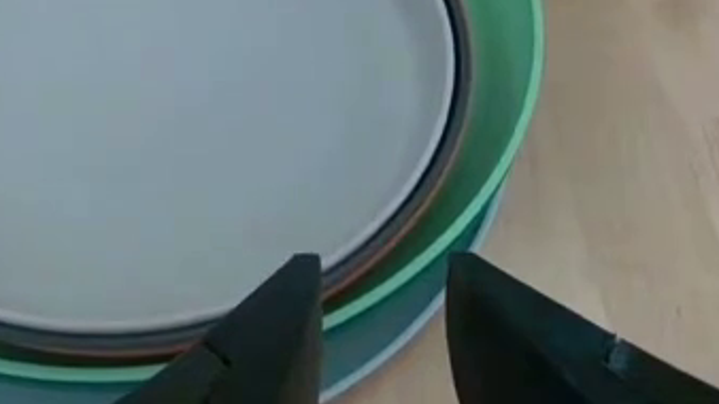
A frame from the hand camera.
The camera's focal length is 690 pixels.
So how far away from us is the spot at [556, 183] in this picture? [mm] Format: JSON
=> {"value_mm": 248}
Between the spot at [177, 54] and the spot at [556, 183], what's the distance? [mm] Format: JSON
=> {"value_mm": 138}
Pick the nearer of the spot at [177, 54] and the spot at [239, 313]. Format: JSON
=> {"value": "spot at [239, 313]"}
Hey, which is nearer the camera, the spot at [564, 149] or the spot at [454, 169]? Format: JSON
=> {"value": "spot at [454, 169]"}
